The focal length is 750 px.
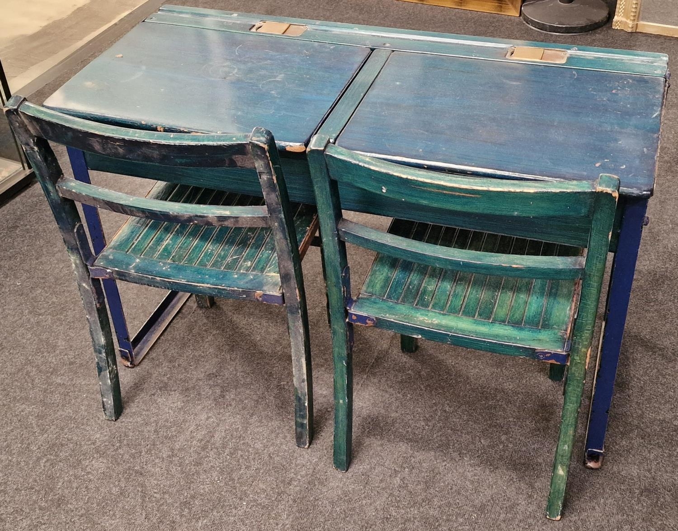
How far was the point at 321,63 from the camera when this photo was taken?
1.67m

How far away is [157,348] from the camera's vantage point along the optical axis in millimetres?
1992

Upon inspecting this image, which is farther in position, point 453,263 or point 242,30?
point 242,30

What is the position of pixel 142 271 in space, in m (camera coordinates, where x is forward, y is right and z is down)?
(1.55, -0.40, 0.01)

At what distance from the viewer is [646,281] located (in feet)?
6.84

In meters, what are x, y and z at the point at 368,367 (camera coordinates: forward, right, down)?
(1.91, 0.07, 0.26)

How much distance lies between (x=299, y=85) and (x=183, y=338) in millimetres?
786

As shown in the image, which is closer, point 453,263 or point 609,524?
point 453,263

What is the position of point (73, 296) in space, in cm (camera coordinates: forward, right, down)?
(216, -76, 9)

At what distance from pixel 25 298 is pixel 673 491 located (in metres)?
1.74

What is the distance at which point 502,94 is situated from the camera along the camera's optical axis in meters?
1.52

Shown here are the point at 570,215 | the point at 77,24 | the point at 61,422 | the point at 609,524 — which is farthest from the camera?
the point at 77,24

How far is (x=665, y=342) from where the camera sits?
191 cm

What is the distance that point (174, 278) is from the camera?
1.53 m

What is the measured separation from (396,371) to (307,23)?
89cm

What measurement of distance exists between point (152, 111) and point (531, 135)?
2.45 feet

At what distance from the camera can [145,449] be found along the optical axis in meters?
1.74

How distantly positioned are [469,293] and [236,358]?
749mm

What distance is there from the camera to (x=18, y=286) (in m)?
2.21

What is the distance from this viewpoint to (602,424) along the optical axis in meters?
1.57

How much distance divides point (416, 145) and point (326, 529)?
2.65 feet

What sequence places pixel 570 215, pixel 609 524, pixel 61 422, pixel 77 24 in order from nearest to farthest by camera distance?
pixel 570 215 < pixel 609 524 < pixel 61 422 < pixel 77 24
